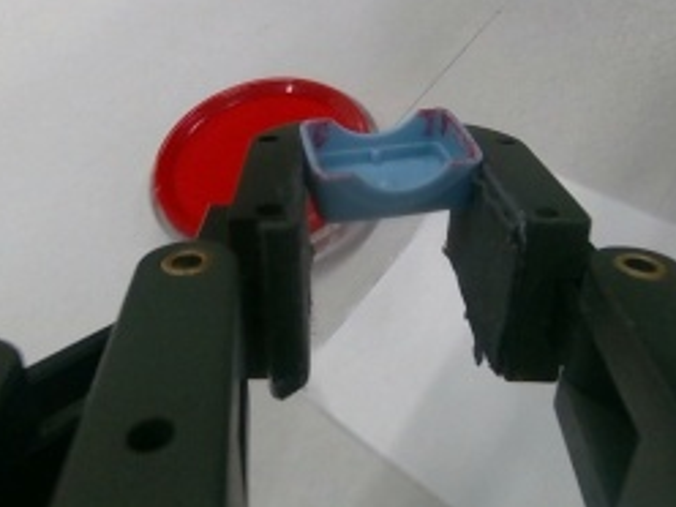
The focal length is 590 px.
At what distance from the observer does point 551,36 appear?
234 mm

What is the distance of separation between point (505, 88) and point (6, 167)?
0.20 m

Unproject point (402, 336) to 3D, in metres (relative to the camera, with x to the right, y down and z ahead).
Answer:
(0.018, 0.024, 0.171)

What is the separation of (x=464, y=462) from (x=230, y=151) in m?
0.12

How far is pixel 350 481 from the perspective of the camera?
151 mm

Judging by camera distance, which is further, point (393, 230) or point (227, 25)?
point (227, 25)

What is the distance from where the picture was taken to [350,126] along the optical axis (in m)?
0.20

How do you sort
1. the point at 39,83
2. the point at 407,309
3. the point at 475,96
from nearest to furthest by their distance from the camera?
the point at 407,309 → the point at 475,96 → the point at 39,83

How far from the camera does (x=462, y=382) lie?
6.34 inches

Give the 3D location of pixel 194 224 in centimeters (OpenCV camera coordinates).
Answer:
(-4.6, -0.9, 18.9)

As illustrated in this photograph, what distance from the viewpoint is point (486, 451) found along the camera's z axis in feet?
0.49

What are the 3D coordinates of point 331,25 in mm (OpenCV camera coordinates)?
(-3, -101, 259)

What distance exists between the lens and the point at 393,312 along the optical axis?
0.18 meters

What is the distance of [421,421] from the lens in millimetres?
157

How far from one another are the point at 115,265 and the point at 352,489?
0.11m

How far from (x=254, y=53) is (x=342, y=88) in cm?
4.9

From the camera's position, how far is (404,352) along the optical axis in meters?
0.17

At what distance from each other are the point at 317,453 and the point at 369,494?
0.056 ft

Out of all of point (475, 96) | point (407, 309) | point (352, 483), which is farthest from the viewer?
point (475, 96)

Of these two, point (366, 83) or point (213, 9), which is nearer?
point (366, 83)

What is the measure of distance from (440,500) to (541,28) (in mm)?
187

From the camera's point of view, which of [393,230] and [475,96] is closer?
[393,230]

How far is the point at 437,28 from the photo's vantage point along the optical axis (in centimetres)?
24.7
